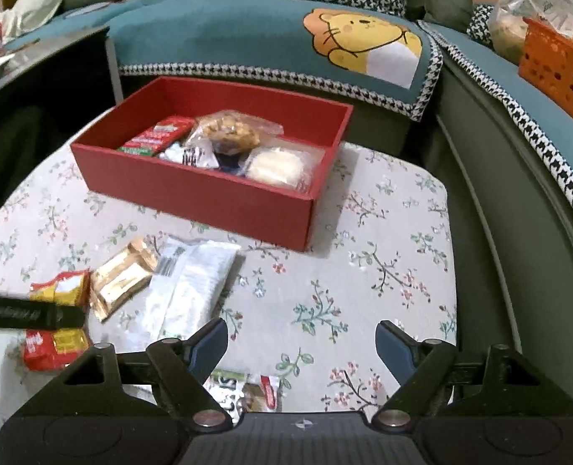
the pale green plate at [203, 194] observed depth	Not in frame.
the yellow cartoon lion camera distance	47.7 centimetres.
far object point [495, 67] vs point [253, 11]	Point [253, 11].
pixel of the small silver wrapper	[187, 154]
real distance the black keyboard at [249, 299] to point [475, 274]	No black keyboard in this image.
